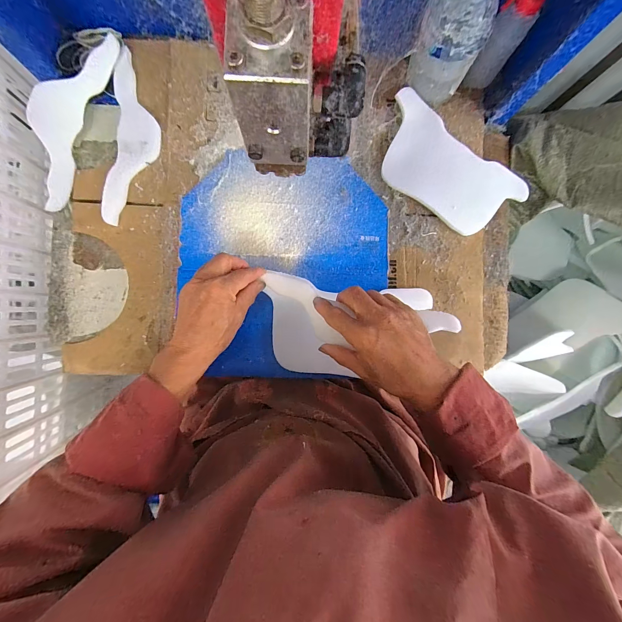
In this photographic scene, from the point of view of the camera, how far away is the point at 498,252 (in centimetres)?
45.6

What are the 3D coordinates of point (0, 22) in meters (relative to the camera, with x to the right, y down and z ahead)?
(-0.348, -0.323, 0.331)

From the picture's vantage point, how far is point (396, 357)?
0.284 meters

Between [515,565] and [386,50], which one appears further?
[386,50]

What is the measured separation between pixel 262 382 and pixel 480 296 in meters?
0.356

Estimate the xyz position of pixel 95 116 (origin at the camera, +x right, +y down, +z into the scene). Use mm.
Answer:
(-311, -281, 426)

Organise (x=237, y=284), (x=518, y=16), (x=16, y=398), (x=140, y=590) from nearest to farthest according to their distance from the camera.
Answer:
(x=140, y=590) < (x=237, y=284) < (x=518, y=16) < (x=16, y=398)

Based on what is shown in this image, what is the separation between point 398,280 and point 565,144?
338 mm

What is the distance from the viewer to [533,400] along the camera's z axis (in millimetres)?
593

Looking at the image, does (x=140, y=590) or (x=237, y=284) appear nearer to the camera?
(x=140, y=590)

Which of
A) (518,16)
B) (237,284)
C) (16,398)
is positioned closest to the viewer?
(237,284)

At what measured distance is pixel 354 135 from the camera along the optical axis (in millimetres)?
444

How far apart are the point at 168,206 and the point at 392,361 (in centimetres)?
37.0

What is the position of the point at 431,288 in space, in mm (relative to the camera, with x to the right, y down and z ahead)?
(178, -33, 437)

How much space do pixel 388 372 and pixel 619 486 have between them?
544 mm

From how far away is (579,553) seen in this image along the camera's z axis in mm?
193

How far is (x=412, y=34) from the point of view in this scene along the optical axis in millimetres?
388

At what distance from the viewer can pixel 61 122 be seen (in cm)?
40.3

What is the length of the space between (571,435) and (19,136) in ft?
3.882

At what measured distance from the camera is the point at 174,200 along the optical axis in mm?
421

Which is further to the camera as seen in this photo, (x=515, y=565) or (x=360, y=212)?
(x=360, y=212)

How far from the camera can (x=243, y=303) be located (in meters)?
0.350

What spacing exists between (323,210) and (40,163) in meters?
0.424
